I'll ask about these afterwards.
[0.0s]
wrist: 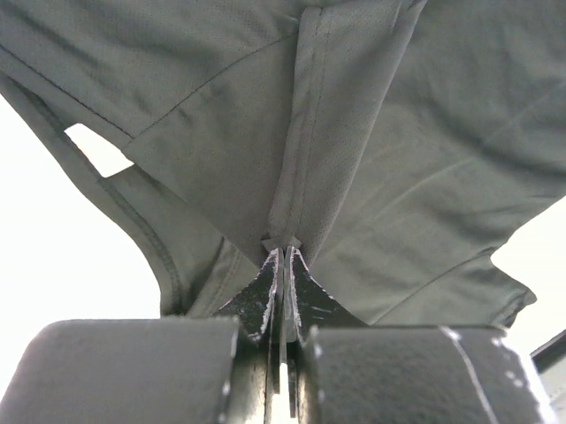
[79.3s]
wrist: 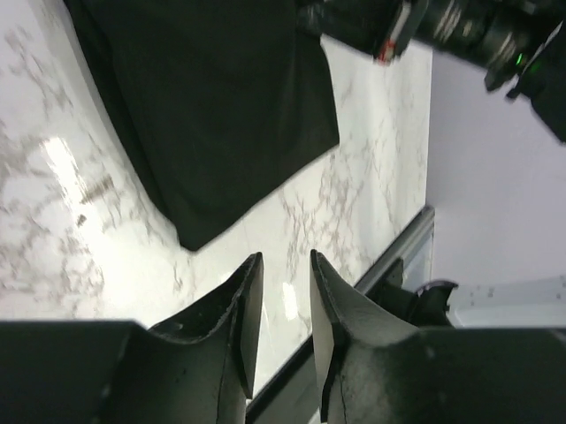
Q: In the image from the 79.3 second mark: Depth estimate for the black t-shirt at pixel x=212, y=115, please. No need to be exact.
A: 0.27 m
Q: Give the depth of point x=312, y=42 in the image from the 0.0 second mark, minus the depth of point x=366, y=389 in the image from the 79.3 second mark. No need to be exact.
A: 0.14 m
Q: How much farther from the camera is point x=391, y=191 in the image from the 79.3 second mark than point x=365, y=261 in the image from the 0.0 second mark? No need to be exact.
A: 0.35 m
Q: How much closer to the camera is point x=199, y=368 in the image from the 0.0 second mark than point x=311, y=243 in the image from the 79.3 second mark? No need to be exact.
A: 0.41 m
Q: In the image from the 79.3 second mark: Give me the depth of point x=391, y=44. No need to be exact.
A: 0.30 m
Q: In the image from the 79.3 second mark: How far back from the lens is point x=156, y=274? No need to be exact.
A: 0.27 m
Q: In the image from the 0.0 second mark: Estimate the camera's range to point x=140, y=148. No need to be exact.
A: 0.19 m
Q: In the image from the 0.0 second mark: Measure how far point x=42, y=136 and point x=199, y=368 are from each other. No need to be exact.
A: 0.20 m
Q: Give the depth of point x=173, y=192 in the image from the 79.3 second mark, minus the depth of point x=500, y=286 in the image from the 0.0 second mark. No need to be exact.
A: -0.04 m
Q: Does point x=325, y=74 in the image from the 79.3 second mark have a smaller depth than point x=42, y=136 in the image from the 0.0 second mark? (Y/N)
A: N
